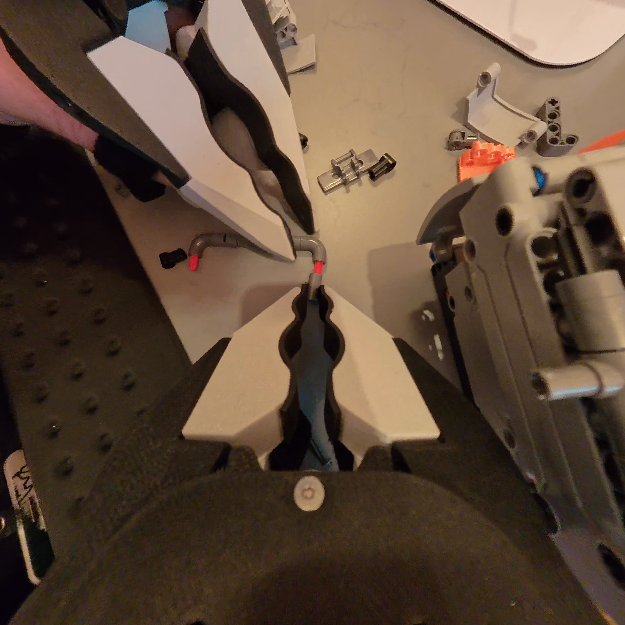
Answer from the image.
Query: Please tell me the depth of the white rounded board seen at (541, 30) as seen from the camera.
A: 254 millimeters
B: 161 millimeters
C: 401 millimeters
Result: B
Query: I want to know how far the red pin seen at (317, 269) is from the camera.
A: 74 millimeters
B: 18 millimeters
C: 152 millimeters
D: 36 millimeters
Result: C
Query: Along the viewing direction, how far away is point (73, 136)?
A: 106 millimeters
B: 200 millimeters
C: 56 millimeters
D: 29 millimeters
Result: A
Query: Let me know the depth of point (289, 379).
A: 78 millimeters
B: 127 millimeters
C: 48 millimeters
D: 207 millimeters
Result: A
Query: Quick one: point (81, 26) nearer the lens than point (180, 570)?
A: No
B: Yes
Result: A
